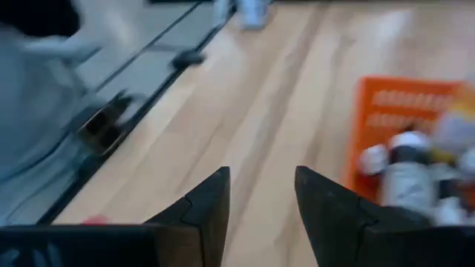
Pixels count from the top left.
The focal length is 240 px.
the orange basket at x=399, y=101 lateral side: Right.
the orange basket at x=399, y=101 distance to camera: 22 centimetres.
